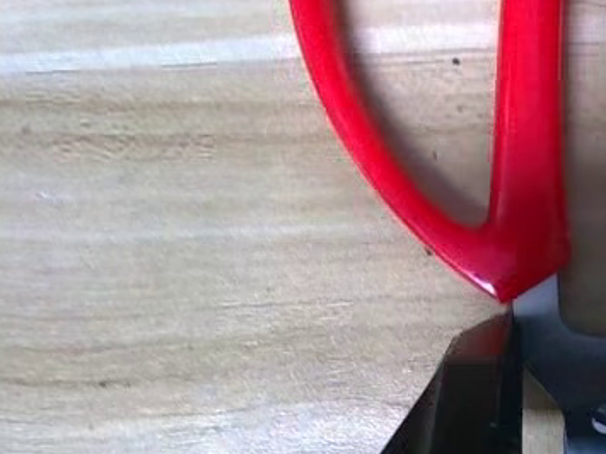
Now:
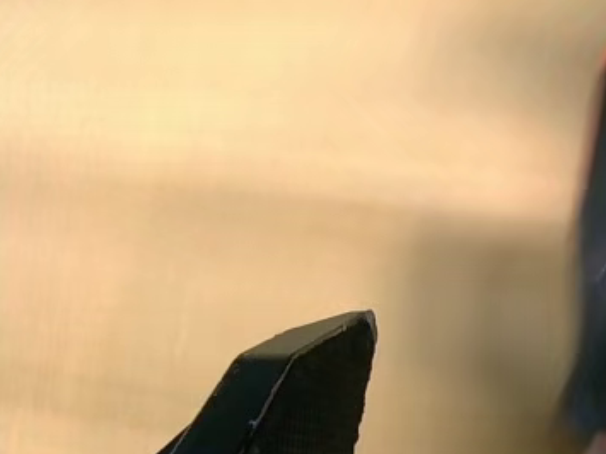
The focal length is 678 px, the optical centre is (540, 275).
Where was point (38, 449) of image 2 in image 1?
out of view
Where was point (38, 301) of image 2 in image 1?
out of view
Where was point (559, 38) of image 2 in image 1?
out of view
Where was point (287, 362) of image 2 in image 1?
on the gripper
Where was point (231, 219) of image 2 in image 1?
out of view
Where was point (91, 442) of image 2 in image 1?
out of view
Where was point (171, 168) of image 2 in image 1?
out of view
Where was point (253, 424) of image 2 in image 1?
on the gripper
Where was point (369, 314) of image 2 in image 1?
on the gripper
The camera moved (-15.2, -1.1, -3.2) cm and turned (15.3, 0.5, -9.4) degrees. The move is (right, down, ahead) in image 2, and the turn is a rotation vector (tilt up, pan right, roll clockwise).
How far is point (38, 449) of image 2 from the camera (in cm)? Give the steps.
Match in image 1: out of view, so can't triangulate
Depth by eye: about 13.8 cm
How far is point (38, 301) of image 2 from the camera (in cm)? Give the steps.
Match in image 1: out of view, so can't triangulate
Depth by eye: about 14.7 cm
